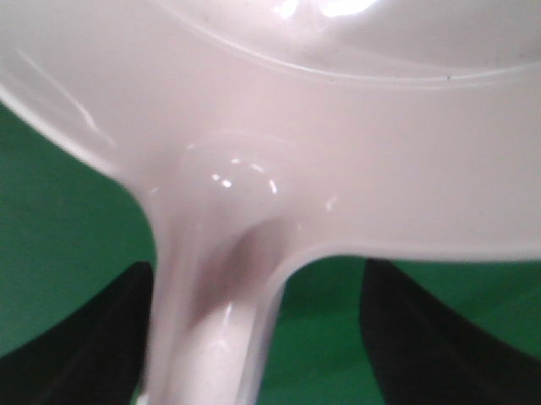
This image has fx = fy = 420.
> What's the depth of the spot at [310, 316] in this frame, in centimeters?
19.1 cm
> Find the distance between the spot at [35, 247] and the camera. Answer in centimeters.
20.1 cm
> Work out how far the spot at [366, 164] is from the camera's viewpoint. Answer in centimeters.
11.7 cm
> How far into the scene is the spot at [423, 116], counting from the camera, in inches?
4.8 in
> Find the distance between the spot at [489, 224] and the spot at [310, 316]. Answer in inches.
3.8 in
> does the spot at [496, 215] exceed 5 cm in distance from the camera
yes
